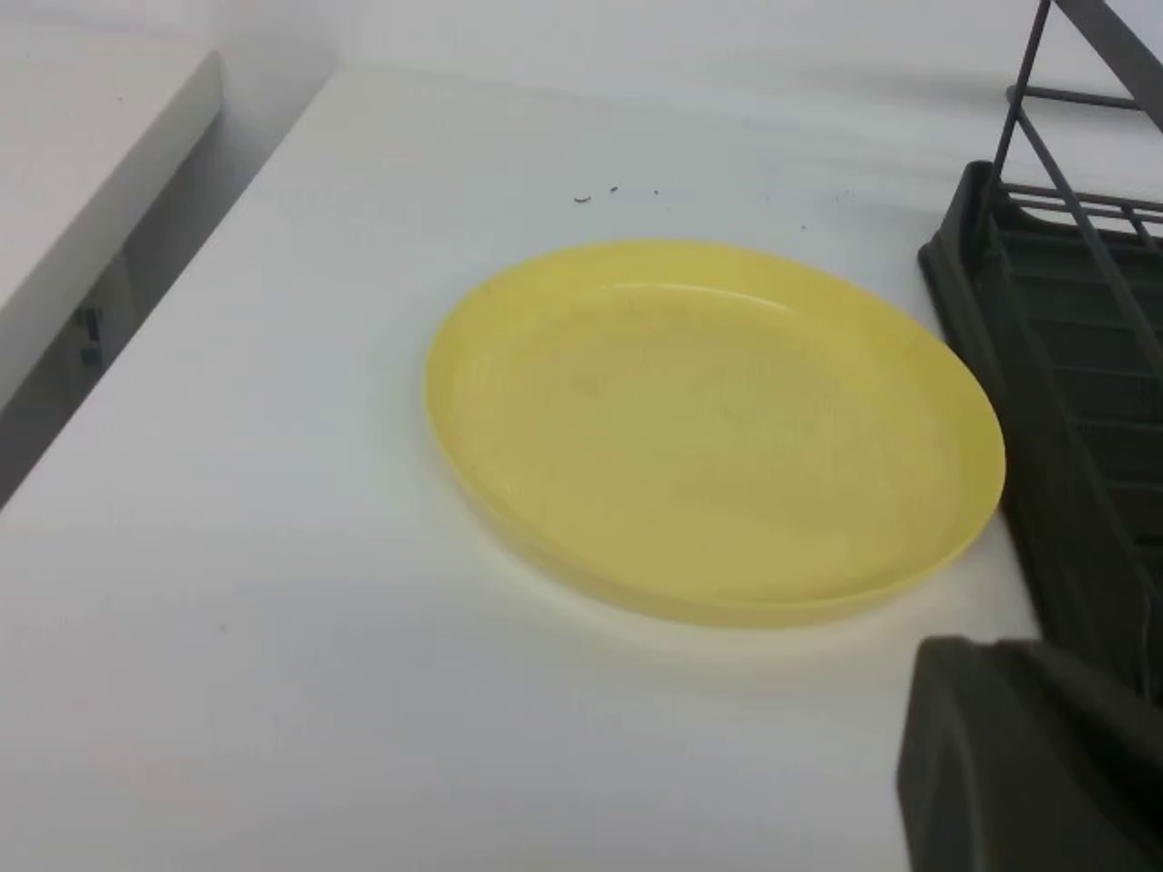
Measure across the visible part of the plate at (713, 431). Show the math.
True size ≈ 19.1 cm
Opposite edges: (425, 380), (1001, 488)
Apparent size = √((1001 - 425)² + (488 - 380)²) = 586 px
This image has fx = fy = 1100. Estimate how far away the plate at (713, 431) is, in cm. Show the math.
Distance from the camera = focal length · true size / apparent size = 1100 · 19.1 / 586 = 35.9 cm
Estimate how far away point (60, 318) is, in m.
0.437
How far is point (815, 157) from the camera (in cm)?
55.2
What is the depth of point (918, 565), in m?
0.341
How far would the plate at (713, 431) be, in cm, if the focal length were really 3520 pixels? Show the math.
Distance from the camera = focal length · true size / apparent size = 3520 · 19.1 / 586 = 114.7 cm
